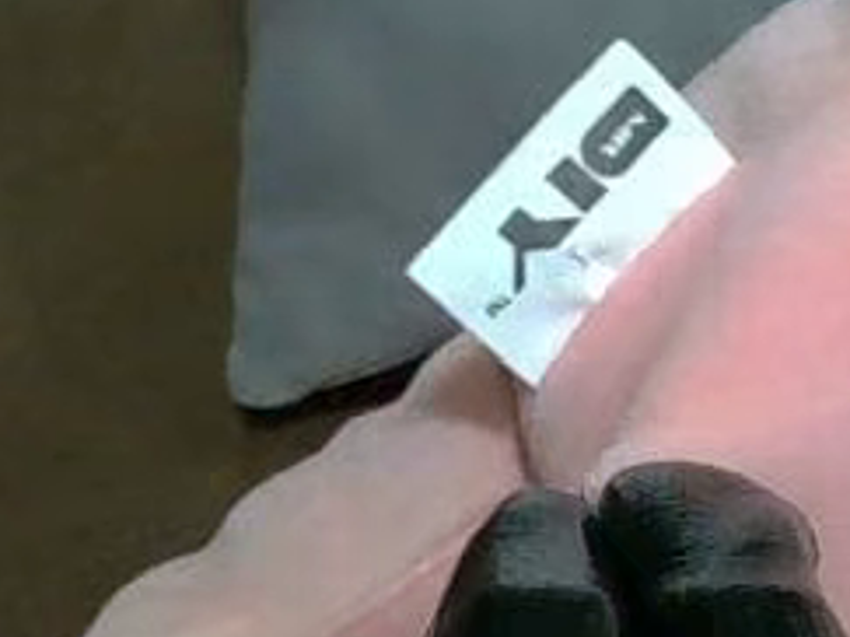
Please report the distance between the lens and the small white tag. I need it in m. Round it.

0.15

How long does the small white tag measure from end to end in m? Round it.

0.03

